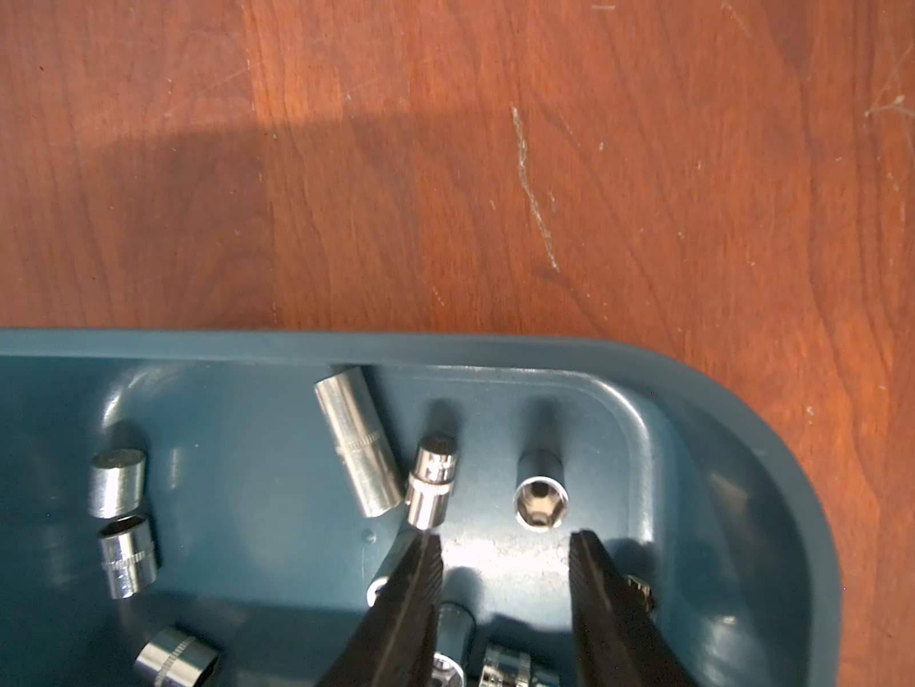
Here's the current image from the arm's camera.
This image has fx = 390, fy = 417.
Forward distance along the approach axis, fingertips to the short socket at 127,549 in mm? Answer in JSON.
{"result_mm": 38}
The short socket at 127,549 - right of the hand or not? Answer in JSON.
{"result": false}
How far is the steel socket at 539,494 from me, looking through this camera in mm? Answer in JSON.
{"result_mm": 132}
